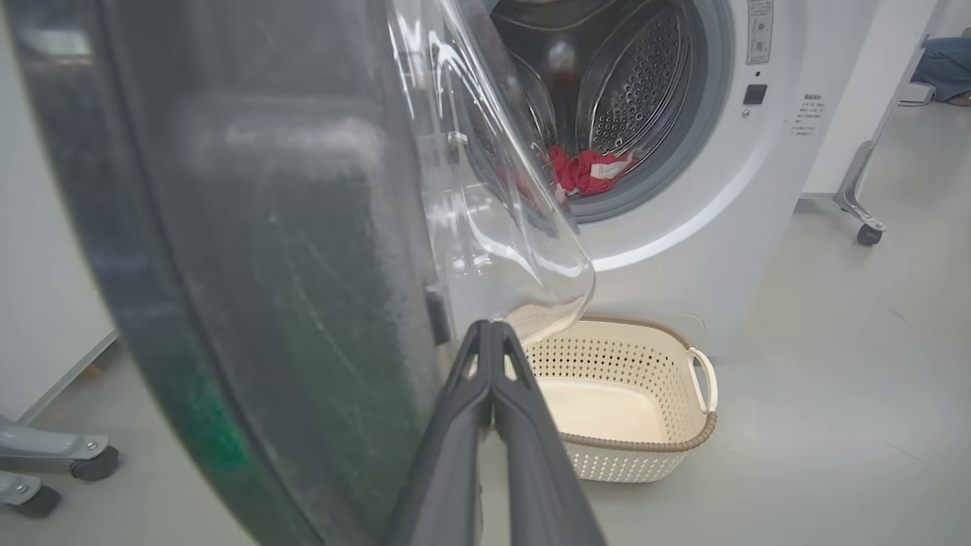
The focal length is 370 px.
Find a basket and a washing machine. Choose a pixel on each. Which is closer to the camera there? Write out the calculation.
Basket: at (635, 418), depth ~ 60.0 cm
Washing machine: at (692, 84), depth ~ 42.3 cm
Compare the depths: 42.3 < 60.0
Closer: washing machine
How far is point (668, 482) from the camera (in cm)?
52.0
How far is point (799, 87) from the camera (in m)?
0.38
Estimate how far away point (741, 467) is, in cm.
53.1
